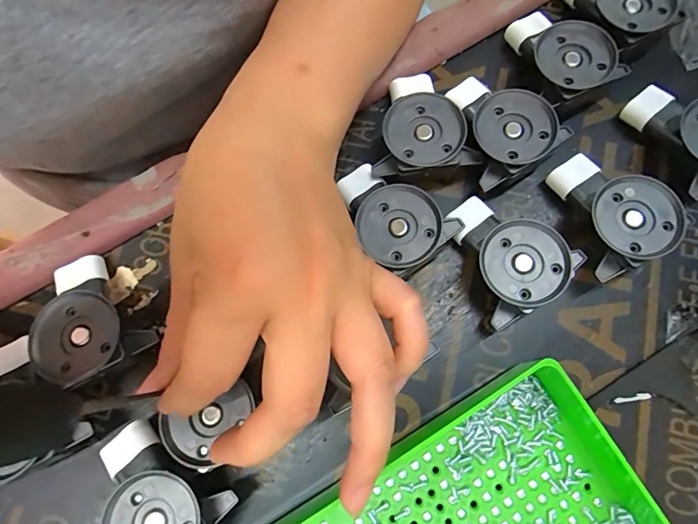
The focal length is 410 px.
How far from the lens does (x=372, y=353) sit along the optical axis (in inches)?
5.60

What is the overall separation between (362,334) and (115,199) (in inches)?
6.93

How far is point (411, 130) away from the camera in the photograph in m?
0.217

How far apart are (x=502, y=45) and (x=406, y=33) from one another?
6.1cm

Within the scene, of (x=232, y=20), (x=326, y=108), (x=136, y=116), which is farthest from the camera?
(x=136, y=116)

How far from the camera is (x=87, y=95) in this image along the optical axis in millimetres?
192

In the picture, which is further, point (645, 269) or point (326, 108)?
point (645, 269)

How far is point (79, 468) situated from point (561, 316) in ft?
0.853

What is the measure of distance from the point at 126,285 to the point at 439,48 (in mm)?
227

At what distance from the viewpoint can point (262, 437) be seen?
0.463 ft

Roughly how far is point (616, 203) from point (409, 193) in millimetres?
103

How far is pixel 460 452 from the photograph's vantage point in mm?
191

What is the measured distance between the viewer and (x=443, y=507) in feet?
0.615

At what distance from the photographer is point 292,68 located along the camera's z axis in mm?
175

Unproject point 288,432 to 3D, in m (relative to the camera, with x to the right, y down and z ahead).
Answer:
(-0.019, 0.056, 0.137)

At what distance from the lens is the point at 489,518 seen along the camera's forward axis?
0.606 ft

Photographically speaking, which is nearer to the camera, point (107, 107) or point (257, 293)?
point (257, 293)

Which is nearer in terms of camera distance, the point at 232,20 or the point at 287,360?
the point at 287,360

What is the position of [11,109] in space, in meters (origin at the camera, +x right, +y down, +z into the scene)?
(-0.140, -0.063, 0.182)

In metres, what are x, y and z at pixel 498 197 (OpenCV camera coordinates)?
(0.087, -0.037, 0.233)

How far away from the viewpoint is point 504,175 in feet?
0.697

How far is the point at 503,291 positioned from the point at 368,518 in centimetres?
12.2

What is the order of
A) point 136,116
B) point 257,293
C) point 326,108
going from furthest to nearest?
point 136,116
point 326,108
point 257,293
